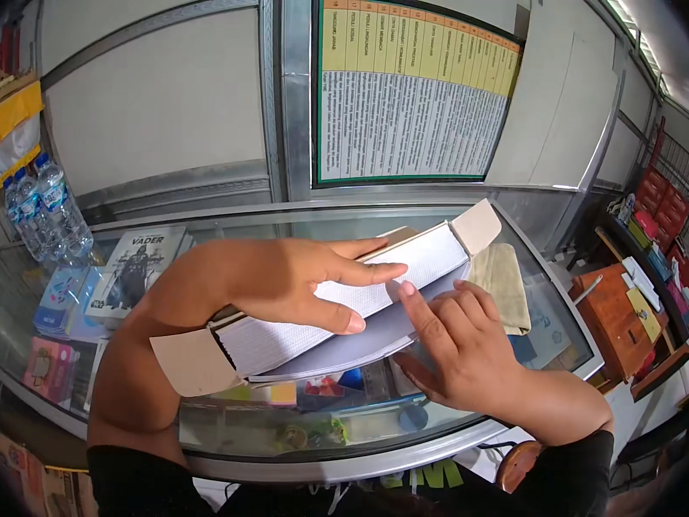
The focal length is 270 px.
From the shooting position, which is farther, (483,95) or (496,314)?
(483,95)

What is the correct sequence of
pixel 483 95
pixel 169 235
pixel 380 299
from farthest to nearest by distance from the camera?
pixel 483 95
pixel 169 235
pixel 380 299

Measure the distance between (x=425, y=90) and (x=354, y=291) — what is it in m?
1.00

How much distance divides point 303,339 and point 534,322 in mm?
467

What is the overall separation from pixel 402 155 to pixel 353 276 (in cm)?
103.1

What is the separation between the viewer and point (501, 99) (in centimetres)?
90.0

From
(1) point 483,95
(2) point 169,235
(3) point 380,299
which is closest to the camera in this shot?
(3) point 380,299

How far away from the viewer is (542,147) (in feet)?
3.60

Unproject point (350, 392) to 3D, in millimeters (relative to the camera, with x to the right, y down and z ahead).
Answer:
(10, 206, 370)

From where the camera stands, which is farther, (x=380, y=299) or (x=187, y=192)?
(x=187, y=192)

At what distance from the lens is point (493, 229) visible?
9.57 inches

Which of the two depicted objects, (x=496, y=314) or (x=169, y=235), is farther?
(x=169, y=235)

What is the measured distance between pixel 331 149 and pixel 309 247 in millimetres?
918

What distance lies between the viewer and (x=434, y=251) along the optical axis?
0.24 metres

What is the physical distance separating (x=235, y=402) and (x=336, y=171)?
0.96 metres

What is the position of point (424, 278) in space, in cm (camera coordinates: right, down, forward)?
(7.1, 1.8, 22.8)

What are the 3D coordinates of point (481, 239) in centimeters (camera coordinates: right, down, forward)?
(13.9, -1.8, 24.3)

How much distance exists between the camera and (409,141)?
3.367 ft

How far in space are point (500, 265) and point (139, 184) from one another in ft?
4.46

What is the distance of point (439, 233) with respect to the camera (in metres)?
0.25

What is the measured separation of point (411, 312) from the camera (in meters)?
0.19

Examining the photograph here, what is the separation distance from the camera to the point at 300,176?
1013mm

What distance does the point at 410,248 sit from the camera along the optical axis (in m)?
0.24
